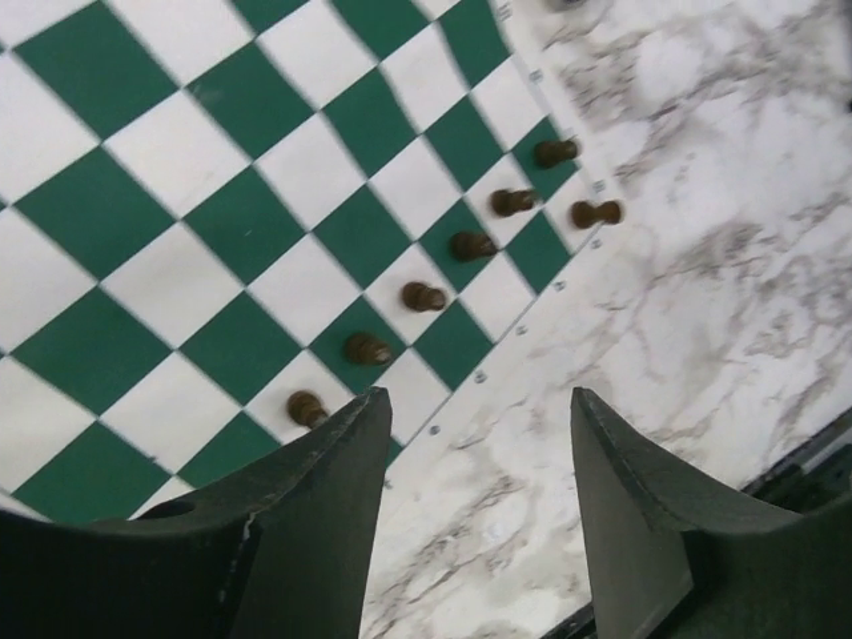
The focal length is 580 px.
If the gripper moves 5in in the direction it points, is it still short of the dark brown pawn at (425, 298), or not?
Options: Yes | No
=> No
what's the forward distance to the board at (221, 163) from the fingertips along the gripper's pointing direction
Options: 11.6in | 4.8in | 18.0in | 7.5in
=> 4.8in
is the board more right than the gripper fingers
Options: No | Yes
=> No
